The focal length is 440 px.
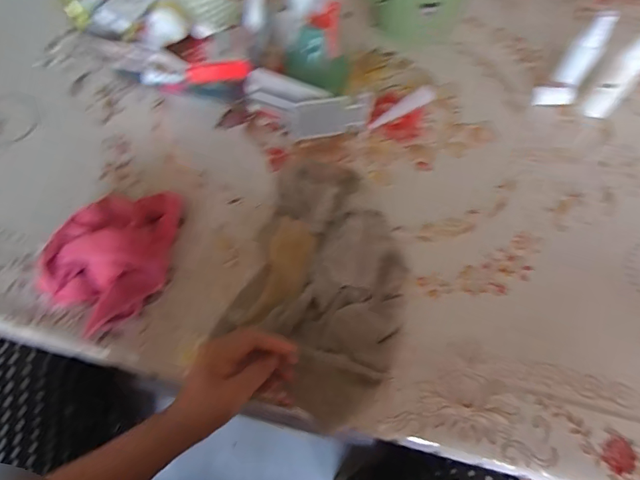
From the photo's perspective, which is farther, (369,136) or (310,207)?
(369,136)

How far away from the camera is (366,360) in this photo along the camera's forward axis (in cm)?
44.6

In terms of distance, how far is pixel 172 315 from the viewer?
1.560ft

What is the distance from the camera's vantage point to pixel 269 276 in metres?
0.49

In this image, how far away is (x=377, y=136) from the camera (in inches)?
22.82

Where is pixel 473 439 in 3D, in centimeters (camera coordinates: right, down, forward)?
(15.0, 19.6, 43.3)

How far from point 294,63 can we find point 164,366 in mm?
390

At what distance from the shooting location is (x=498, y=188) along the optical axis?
560 mm

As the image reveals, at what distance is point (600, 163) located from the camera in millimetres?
588

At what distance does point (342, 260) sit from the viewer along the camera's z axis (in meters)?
0.48

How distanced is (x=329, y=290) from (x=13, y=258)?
13.97 inches

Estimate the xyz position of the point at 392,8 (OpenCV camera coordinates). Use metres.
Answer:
(0.099, -0.320, 0.611)

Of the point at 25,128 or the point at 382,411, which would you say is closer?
the point at 382,411

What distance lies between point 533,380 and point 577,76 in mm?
403

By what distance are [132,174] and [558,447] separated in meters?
0.56

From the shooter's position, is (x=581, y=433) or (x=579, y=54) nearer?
(x=581, y=433)

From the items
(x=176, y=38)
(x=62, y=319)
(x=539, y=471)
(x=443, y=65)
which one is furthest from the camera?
(x=443, y=65)

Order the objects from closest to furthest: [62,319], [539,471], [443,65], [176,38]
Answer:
1. [539,471]
2. [62,319]
3. [176,38]
4. [443,65]

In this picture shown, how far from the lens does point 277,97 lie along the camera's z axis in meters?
0.56

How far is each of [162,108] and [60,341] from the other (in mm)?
323

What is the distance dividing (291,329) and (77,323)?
22.7cm

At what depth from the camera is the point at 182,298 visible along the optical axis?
0.48 m

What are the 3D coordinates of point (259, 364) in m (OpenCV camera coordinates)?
(-0.055, 0.112, 0.399)
